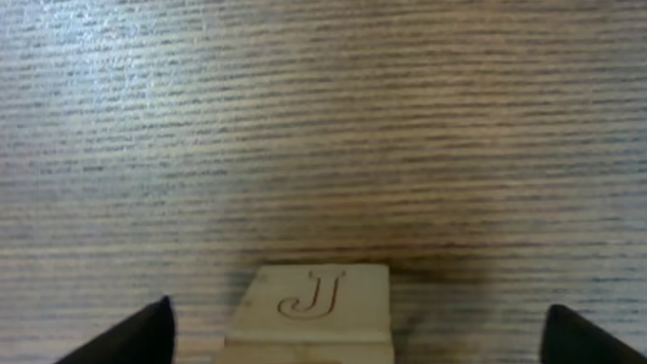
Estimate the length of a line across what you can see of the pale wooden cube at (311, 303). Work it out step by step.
Real size ≈ 3.0 cm
Edges: (240, 303), (388, 303)
Size in pixels = 388 − 240 = 148 px
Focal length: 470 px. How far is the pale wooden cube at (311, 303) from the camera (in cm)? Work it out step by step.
Distance from the camera = focal length × real size / size in pixels = 470 × 3.0 / 148 = 9.5 cm
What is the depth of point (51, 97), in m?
0.107
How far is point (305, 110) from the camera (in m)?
0.104
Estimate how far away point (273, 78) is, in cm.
10.3
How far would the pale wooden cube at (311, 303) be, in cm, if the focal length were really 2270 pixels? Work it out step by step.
Distance from the camera = focal length × real size / size in pixels = 2270 × 3.0 / 148 = 46.0 cm
